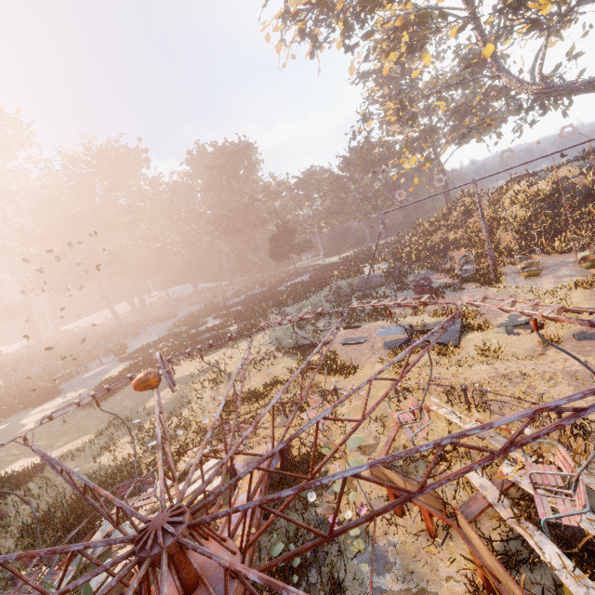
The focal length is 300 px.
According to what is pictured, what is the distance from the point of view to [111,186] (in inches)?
2140

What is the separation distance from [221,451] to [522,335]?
1178 centimetres

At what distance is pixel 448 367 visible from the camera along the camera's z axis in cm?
1031

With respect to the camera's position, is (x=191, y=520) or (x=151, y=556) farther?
(x=191, y=520)

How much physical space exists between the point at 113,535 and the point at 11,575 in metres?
2.44

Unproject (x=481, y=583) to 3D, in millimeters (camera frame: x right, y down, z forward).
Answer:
(2638, 4107, 4273)

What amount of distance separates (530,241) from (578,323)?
23154 mm

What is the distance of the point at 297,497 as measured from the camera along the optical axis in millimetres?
6676

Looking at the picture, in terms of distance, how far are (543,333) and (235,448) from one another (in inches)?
475

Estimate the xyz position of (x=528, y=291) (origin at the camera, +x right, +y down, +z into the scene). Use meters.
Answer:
(11.47, -0.30, 14.77)

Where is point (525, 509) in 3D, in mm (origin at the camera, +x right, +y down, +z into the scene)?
(3965, 3690, 5168)

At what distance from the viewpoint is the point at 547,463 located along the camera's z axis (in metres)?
5.92

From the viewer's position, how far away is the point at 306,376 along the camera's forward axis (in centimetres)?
1295

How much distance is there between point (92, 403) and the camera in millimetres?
18250

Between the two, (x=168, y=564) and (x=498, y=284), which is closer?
(x=168, y=564)

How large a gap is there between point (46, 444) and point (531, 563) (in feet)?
61.7

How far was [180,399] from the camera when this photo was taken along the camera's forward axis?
51.1ft

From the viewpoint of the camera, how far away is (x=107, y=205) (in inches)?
2261

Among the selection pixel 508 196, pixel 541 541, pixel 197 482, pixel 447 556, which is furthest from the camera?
pixel 508 196

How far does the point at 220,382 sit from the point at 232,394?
1.63 metres

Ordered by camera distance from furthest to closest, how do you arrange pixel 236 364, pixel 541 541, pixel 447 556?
1. pixel 236 364
2. pixel 447 556
3. pixel 541 541

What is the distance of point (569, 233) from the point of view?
1973cm

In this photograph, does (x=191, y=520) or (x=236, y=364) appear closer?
(x=191, y=520)
